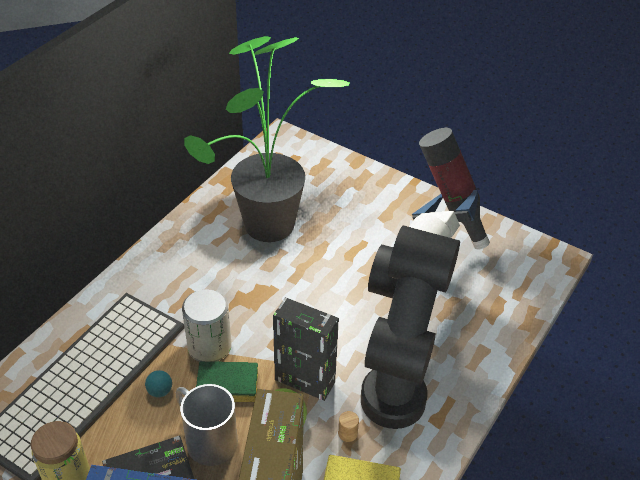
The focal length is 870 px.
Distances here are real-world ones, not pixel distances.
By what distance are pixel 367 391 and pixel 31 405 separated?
52.9 cm

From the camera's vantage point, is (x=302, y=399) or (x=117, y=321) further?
(x=117, y=321)

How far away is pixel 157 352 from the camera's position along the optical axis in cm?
144.2

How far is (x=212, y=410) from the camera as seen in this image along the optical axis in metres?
1.336

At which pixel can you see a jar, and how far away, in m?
(59, 452), 1.156 m

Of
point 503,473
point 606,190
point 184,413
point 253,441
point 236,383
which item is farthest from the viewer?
point 606,190

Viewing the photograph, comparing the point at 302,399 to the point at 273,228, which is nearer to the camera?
the point at 302,399

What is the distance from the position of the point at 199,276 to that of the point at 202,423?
31.6 cm

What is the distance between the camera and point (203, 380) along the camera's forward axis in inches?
54.57

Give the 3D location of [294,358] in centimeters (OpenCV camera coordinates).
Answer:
(-4.0, 18.5, 135.0)

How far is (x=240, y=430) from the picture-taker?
1.352 metres

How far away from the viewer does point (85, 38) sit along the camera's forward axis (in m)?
1.450

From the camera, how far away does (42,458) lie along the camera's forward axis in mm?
1151

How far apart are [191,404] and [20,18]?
2608 mm

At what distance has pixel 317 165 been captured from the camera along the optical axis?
5.901ft

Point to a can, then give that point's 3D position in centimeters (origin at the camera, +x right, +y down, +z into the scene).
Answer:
[207,325], at (-17.7, 13.5, 136.4)

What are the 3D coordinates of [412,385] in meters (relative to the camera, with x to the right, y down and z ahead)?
(0.142, 0.224, 1.330)

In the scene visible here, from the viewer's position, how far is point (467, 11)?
362.5 centimetres

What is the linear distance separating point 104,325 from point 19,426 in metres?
0.220
